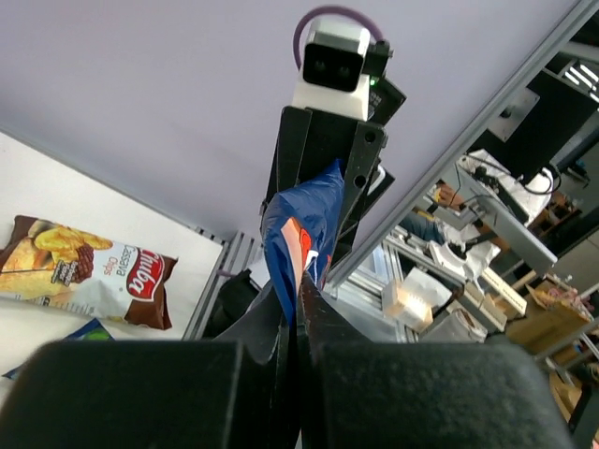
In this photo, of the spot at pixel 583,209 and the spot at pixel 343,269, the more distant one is the spot at pixel 583,209.
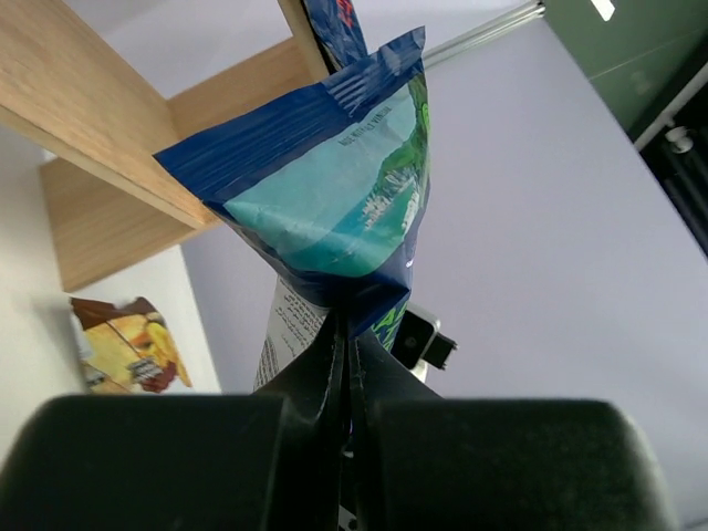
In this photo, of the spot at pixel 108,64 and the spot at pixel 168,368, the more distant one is the spot at pixel 168,368.
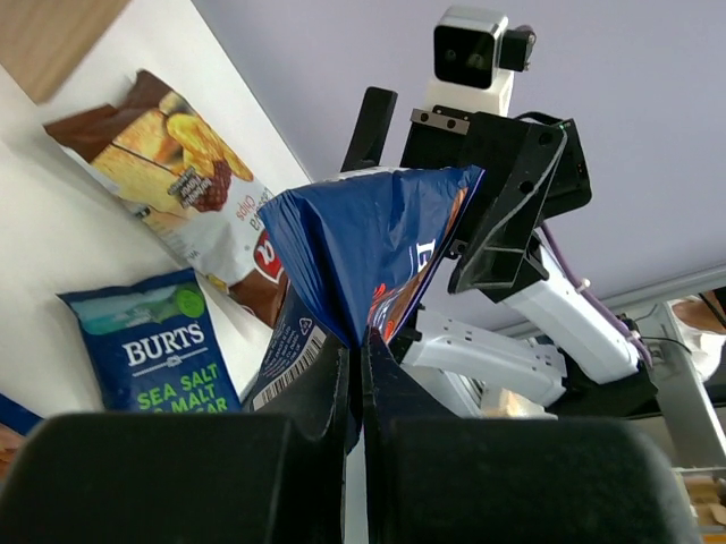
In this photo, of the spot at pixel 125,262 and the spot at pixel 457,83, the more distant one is the spot at pixel 125,262.
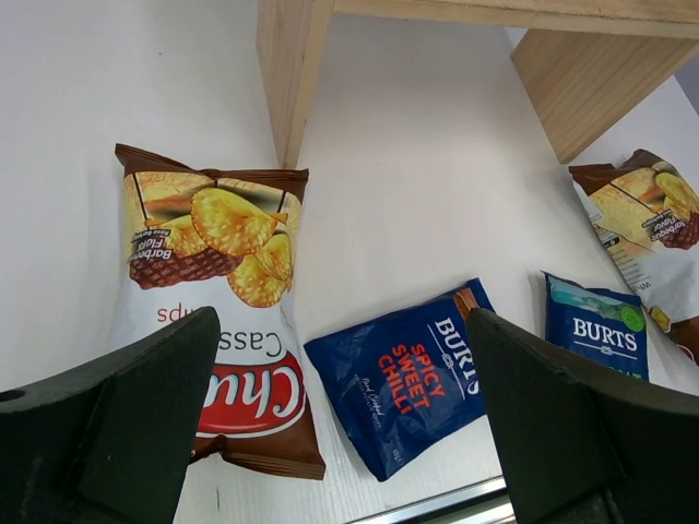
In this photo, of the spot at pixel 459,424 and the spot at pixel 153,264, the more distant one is the spot at pixel 459,424.
